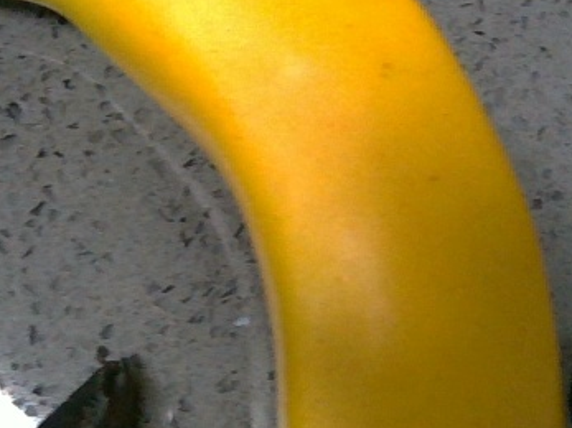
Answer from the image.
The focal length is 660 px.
Depth aside, aligning with the banana needs a move of 1 cm left and 5 cm up.
